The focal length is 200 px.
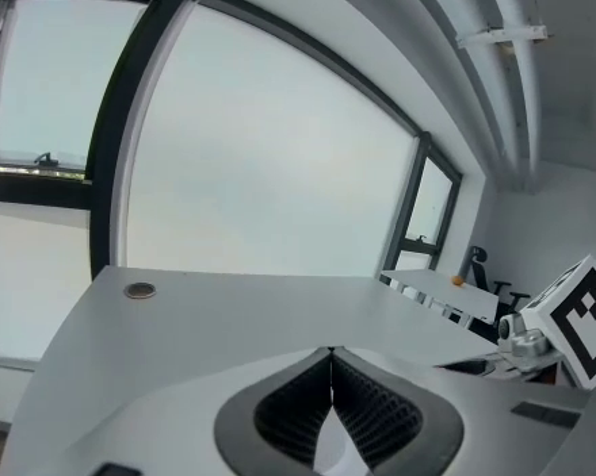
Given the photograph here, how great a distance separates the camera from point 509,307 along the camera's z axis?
4.531 feet

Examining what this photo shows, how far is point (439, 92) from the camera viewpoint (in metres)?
0.813

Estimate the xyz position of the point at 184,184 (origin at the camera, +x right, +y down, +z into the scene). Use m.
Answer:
(-0.440, -0.207, 0.752)

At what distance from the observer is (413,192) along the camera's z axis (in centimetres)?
130.4

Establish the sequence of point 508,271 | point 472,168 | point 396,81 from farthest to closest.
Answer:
point 508,271
point 472,168
point 396,81

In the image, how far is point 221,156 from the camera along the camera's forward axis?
785mm

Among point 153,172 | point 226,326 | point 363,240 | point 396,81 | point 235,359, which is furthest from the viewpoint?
point 363,240

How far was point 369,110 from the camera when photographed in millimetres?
1037

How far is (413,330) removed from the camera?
16.55 inches

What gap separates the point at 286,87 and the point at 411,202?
3.569 feet

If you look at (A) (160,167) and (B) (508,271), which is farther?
(B) (508,271)

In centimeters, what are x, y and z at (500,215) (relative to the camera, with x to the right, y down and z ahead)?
(261.0, -32.7, 189.5)

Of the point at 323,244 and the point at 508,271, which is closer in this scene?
the point at 323,244

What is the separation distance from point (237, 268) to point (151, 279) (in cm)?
53.3

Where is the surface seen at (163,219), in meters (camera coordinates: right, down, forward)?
(-0.528, -0.073, 0.747)

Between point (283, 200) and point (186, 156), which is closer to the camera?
point (186, 156)

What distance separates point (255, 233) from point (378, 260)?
963 mm

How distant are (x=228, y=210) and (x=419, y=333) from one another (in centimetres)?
81.6

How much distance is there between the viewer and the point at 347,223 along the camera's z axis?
3.915ft

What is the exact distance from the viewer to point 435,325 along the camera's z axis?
458mm

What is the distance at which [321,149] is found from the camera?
977 mm

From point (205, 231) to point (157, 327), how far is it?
0.600m

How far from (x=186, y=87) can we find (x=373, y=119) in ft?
3.190
